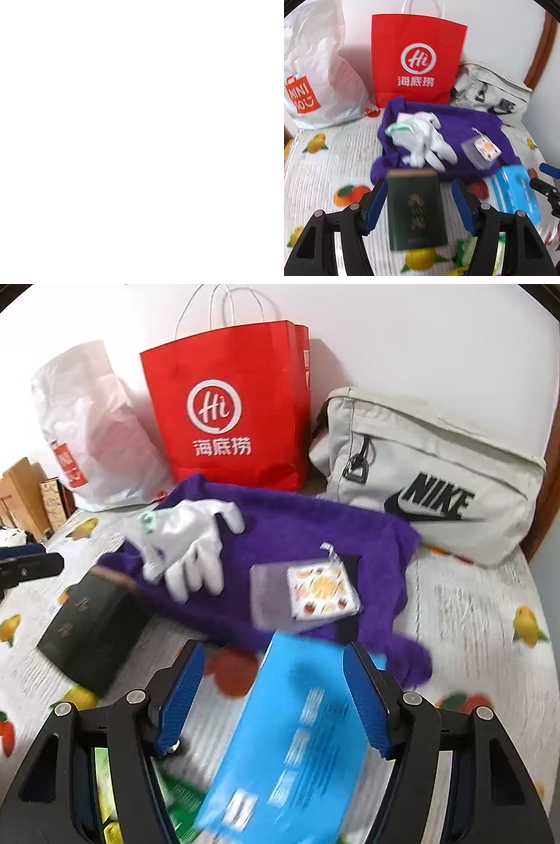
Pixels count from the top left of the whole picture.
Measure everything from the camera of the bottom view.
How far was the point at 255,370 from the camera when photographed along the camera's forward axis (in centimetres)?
27.1

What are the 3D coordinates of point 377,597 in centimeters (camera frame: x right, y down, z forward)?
(9.5, 3.1, 24.4)

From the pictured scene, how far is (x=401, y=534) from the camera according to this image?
0.294 m

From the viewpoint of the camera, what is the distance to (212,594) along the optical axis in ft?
0.921

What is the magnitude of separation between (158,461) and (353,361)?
376 millimetres

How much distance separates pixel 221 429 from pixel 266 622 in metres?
0.277

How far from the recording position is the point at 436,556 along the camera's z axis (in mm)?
315

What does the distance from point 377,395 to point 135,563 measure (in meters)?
0.373

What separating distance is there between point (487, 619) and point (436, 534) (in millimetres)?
127

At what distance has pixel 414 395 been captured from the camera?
1.091 feet

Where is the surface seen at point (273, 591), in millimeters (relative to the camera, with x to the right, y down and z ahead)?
(-6, 29, 277)

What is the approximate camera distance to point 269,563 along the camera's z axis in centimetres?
31.2

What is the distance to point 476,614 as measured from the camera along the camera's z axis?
0.249 m

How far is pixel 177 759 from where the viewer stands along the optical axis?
16.8cm

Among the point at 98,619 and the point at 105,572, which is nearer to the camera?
the point at 98,619

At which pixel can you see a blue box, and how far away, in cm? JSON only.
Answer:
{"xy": [290, 748], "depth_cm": 13.1}

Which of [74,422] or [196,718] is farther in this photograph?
[74,422]

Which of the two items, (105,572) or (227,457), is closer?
(105,572)
